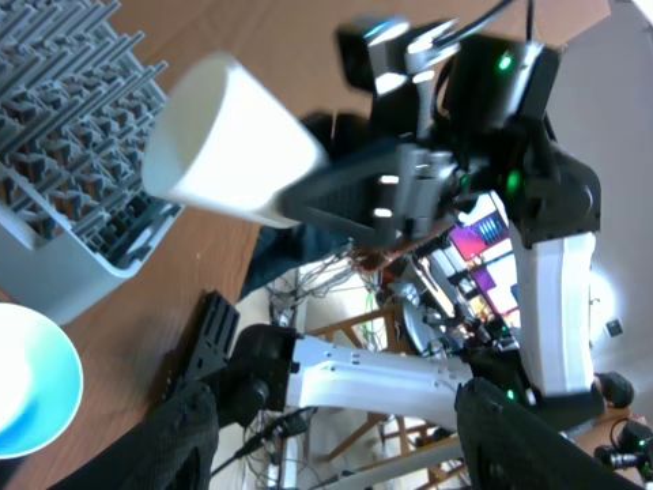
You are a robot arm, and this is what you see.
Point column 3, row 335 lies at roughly 37.1 centimeters from the camera.
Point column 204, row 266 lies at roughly 71.1 centimeters from the camera.
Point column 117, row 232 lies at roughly 56.0 centimeters from the camera.
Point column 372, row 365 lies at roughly 46.6 centimeters from the camera.
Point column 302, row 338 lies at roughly 48.3 centimeters from the camera.
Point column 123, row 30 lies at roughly 79.4 centimeters from the camera.
